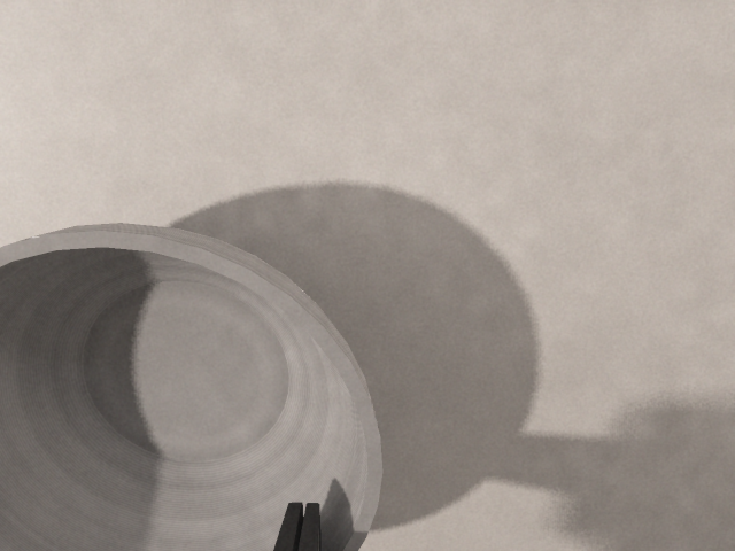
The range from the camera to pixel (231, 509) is 15.6 centimetres.
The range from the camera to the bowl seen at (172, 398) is 15.5 centimetres.
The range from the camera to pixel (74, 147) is 13.6 centimetres.
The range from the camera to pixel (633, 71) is 13.2 centimetres.
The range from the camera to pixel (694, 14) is 12.8 centimetres.
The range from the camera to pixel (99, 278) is 13.7 centimetres.
